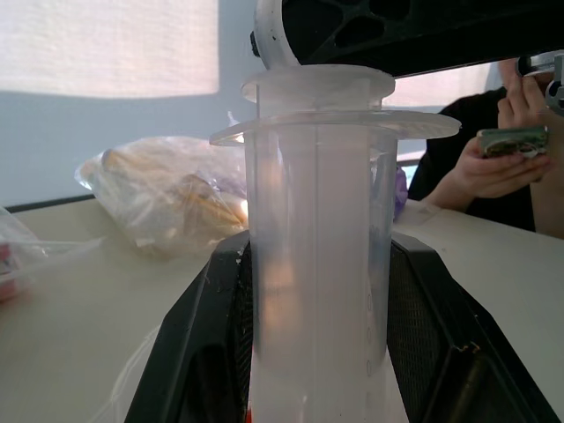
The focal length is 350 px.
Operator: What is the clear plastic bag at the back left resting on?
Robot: It's resting on the pale tabletop.
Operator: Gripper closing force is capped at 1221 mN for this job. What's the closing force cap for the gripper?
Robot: The gripper closing force is capped at 1221 mN.
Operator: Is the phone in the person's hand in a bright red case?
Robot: No, the phone's case looks green, not red.
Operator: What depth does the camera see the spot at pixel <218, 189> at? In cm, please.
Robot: 43.4 centimeters
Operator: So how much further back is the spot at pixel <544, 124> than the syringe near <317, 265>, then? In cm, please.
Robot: 37.6 centimeters
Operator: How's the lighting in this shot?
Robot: Bright window light from behind, foreground a bit dim.
